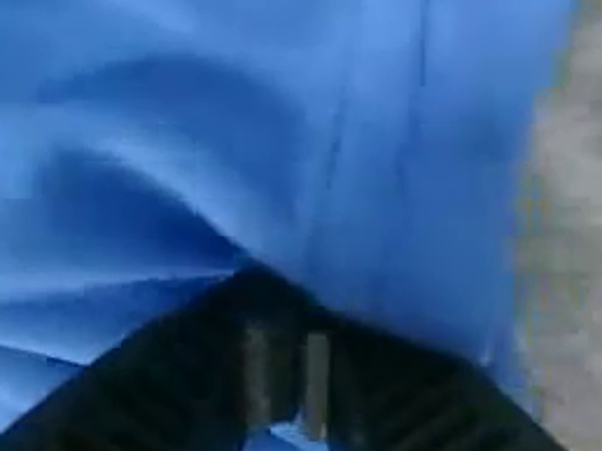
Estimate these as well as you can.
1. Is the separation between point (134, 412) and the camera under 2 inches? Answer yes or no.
No
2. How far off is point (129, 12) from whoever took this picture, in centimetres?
Around 9.9 centimetres.
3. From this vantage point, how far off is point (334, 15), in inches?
Somewhere near 3.8 inches.
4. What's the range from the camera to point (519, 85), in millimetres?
Roughly 99 millimetres from the viewpoint.
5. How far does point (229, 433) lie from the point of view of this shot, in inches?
Maybe 4.4 inches.
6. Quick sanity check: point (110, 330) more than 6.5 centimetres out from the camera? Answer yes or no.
Yes
